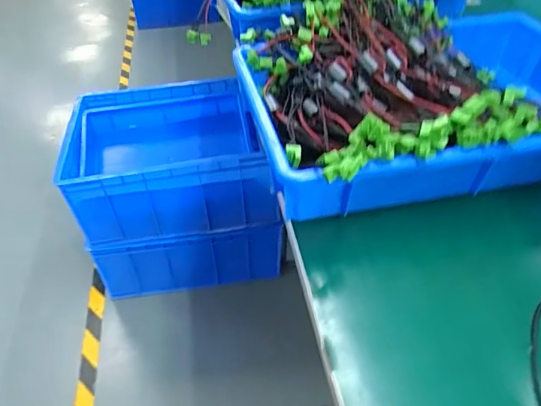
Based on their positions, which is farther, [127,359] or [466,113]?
[127,359]

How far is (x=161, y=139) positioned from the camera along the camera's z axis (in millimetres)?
1252

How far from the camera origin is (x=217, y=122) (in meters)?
1.275

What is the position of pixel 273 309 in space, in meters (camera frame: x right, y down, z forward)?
(0.006, 0.280, 1.189)

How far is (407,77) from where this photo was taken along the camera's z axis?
0.543 m

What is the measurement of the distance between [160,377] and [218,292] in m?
0.279

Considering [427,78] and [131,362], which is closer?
[427,78]

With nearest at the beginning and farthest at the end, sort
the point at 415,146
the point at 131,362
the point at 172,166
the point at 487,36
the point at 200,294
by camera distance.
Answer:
the point at 415,146 → the point at 487,36 → the point at 172,166 → the point at 131,362 → the point at 200,294

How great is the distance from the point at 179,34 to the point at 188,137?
1753 millimetres

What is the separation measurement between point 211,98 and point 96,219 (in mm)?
443

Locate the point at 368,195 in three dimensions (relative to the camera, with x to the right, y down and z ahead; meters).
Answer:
(0.102, -0.008, 0.480)

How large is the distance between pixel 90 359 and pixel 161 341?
0.184 m

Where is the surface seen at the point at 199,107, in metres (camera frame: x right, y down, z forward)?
(-0.194, -0.261, 1.231)

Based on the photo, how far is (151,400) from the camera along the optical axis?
108.0 centimetres

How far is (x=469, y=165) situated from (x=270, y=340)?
0.791m

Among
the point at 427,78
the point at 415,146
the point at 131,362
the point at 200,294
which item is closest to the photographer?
the point at 415,146

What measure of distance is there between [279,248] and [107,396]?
579 mm

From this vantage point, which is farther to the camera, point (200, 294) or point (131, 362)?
point (200, 294)

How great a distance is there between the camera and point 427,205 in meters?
0.512

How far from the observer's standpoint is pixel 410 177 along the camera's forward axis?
1.539ft

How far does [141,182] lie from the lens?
3.325ft

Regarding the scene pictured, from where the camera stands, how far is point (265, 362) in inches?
43.49

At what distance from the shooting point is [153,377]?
1119 millimetres
